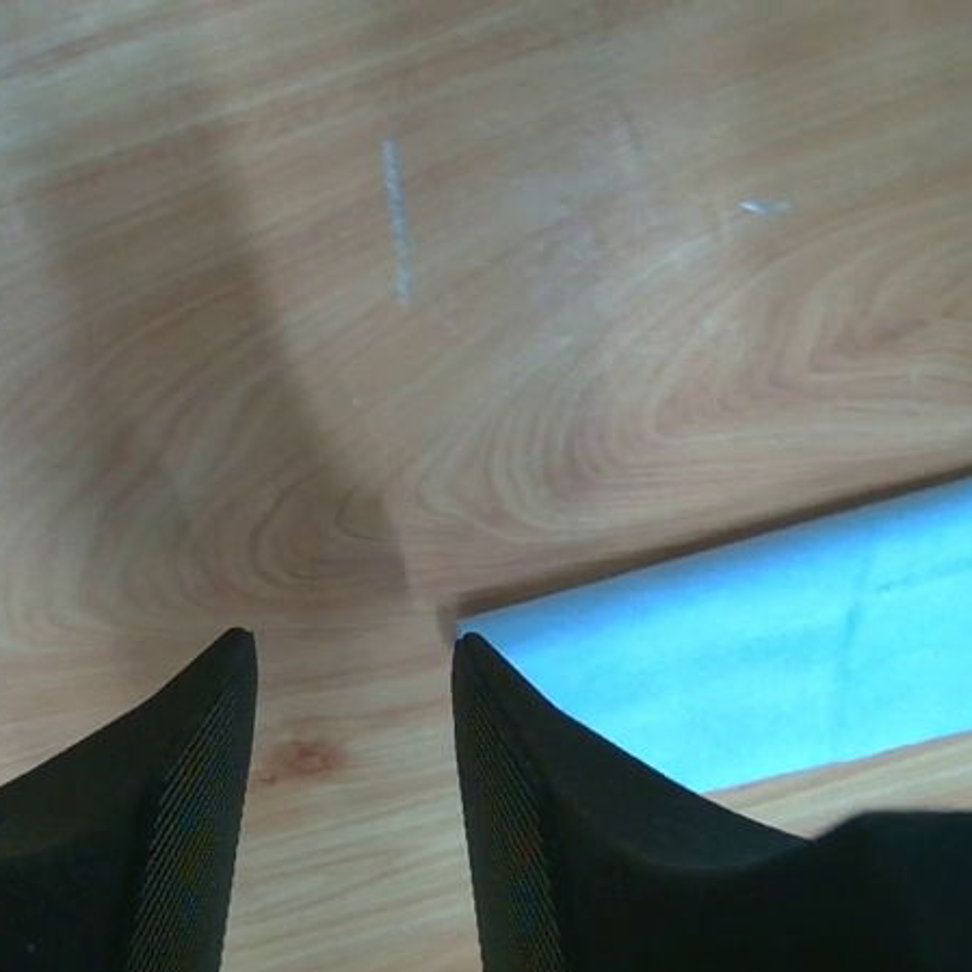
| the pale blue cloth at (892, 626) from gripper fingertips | 115 mm |
